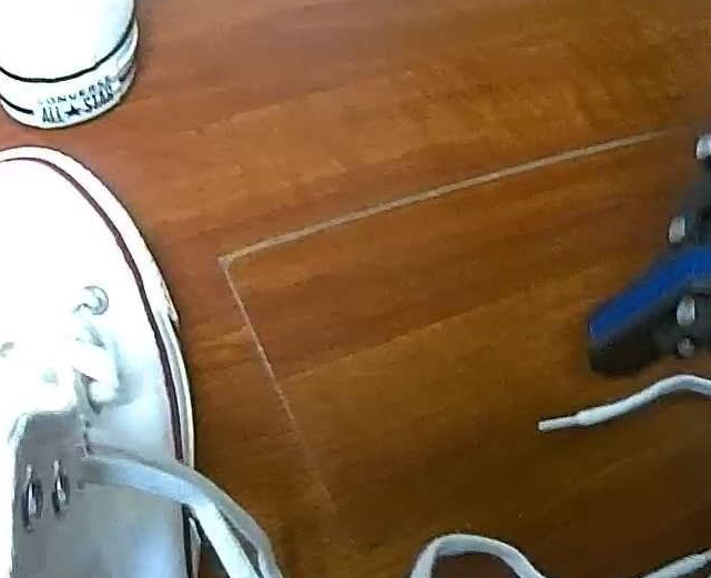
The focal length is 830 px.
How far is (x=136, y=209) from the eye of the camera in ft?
1.060

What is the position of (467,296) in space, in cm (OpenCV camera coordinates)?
(4.2, 0.3, 31.1)

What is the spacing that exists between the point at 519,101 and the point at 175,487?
10.04 inches

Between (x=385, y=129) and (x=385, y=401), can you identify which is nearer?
(x=385, y=401)

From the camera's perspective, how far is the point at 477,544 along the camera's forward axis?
0.258m

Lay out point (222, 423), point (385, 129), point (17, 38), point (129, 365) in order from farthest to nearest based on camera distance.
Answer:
point (385, 129)
point (17, 38)
point (222, 423)
point (129, 365)

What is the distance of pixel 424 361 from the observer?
0.295 m

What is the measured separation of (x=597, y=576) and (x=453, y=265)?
0.129m

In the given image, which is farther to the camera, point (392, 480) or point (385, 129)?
point (385, 129)

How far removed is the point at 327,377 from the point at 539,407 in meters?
0.076

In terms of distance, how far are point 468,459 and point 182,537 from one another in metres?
0.105

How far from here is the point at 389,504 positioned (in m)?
0.265

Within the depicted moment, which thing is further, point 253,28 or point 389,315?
point 253,28

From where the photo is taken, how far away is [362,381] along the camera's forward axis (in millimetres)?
289

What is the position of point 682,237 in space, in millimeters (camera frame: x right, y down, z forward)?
(93, -16, 226)

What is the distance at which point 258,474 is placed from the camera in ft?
0.878

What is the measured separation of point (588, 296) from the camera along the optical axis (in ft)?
1.038

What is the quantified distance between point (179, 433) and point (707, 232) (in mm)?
167

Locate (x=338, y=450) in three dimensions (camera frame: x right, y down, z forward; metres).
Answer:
(-0.006, 0.054, 0.274)

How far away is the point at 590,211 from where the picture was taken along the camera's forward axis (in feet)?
1.117

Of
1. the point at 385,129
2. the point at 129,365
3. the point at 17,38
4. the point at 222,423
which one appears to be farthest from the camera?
the point at 385,129

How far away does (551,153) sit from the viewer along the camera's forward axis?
1.169 feet

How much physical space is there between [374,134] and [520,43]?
101 millimetres
